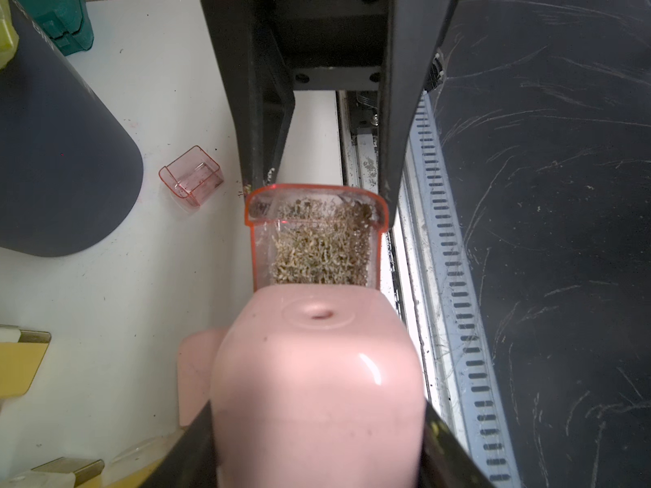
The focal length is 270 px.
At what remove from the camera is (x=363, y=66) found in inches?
5.34

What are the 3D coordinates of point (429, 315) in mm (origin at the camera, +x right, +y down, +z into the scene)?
(112, 73, 298)

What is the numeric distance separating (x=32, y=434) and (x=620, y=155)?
0.738 m

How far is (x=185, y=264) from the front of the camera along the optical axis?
324 mm

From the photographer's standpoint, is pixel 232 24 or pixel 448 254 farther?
pixel 448 254

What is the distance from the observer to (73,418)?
0.889 feet

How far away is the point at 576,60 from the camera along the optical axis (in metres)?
0.415

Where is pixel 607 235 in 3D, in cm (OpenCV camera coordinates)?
(32.6, -1.0, 32.3)

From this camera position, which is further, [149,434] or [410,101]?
[149,434]

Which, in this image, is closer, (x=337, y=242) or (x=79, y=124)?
(x=337, y=242)

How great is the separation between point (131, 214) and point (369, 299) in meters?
0.377

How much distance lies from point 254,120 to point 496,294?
0.305 meters

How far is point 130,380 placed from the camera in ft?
0.924

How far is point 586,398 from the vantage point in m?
0.269

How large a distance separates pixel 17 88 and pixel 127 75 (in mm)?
283

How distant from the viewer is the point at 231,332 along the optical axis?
0.238ft

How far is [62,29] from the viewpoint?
1.357 feet

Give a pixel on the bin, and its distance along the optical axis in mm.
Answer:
[12,147], 213 mm
